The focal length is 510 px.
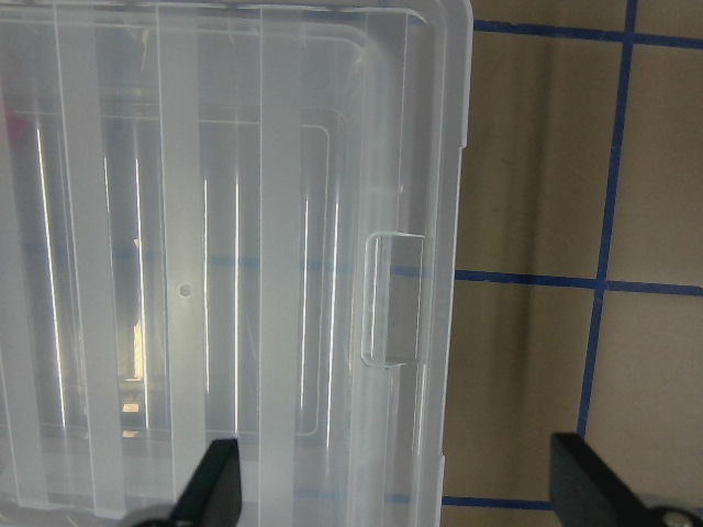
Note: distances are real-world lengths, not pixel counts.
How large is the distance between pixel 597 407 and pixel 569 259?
15.8cm

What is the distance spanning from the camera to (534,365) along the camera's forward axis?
518mm

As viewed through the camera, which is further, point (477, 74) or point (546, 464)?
point (546, 464)

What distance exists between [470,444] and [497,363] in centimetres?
8.9

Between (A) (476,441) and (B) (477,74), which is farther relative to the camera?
(A) (476,441)

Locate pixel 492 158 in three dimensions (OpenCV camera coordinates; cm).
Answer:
(13.4, -10.1, 49.3)

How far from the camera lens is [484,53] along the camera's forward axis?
48.1 centimetres

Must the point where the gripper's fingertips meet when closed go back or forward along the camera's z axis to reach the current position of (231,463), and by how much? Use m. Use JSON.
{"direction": "back", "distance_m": 0.023}

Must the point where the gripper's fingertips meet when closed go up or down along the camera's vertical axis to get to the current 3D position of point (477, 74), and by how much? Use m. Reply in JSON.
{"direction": "up", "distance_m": 0.237}

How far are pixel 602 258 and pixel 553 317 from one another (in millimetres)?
76

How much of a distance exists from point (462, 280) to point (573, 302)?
114 mm

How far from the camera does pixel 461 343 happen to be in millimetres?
514

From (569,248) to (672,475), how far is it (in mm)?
270

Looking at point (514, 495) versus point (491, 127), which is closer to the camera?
point (491, 127)

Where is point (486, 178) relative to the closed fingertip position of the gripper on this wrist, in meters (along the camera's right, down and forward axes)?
(0.116, -0.140, 0.335)

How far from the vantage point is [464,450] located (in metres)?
0.53

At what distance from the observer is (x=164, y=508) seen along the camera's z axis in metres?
0.38

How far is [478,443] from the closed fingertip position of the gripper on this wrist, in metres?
0.41

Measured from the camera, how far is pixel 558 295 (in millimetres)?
510

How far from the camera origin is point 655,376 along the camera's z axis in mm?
522

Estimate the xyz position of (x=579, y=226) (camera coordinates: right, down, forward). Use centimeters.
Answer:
(22.2, -3.6, 50.2)

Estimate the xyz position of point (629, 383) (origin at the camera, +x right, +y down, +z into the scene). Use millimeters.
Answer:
(283, 123, 522)

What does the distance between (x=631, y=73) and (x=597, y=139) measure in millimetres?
70

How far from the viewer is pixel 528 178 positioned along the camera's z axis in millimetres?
496

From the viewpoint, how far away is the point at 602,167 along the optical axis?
0.50m
